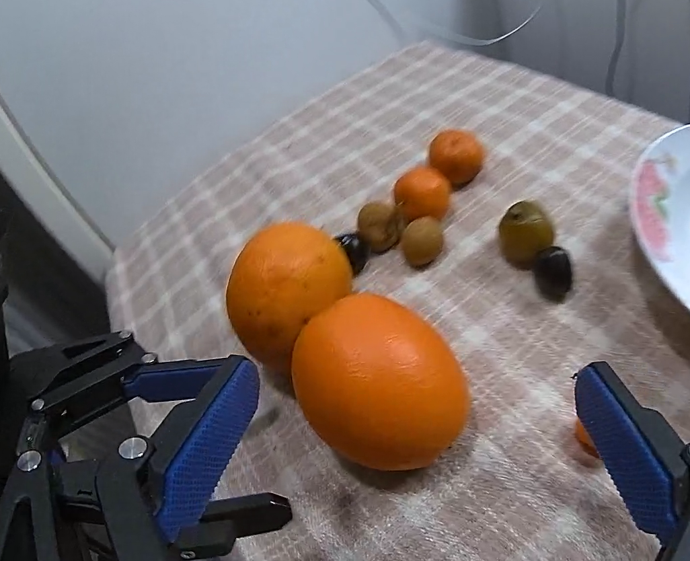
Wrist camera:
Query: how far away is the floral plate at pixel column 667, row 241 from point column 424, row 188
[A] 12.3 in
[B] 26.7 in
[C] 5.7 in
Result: C
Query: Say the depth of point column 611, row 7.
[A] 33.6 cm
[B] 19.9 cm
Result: A
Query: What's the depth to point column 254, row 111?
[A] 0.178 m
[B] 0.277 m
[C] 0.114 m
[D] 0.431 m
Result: D
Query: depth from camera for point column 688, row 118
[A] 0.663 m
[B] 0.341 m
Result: B
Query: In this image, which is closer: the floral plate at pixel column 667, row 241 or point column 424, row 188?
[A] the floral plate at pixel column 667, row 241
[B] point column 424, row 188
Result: A
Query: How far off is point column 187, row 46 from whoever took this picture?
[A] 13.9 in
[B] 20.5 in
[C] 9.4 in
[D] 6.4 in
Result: A
